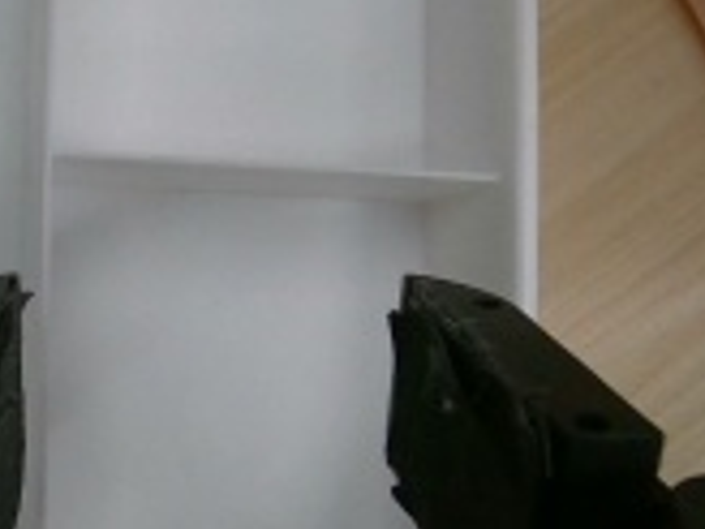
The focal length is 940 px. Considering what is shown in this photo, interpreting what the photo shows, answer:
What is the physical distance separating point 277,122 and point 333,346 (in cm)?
4.3

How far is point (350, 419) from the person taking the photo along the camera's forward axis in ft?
0.580

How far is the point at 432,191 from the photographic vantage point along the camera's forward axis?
174mm

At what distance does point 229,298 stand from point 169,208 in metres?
0.020

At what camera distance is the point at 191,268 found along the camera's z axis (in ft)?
0.545

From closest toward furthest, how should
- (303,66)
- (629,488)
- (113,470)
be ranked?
(629,488)
(113,470)
(303,66)

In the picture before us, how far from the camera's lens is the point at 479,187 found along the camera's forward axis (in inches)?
6.66

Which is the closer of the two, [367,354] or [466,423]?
[466,423]

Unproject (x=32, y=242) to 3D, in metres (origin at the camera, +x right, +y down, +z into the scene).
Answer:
(-0.052, -0.004, 0.147)

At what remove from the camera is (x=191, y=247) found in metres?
0.167

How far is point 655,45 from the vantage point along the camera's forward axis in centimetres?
21.0

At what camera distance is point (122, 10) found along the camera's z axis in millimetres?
165

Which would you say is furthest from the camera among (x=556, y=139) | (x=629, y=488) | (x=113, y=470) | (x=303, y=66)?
(x=556, y=139)

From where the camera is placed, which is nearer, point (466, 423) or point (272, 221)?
point (466, 423)

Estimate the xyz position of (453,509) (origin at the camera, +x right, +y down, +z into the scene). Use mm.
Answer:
(9, 24, 95)

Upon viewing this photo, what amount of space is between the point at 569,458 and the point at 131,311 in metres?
0.100

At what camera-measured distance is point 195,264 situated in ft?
0.547

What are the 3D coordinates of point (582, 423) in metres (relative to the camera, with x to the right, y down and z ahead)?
(0.018, 0.013, 0.082)

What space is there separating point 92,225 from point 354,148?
0.171 feet

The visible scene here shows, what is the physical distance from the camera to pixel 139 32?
166 millimetres

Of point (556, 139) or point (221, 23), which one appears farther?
point (556, 139)

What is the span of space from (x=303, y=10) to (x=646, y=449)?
12.2 cm
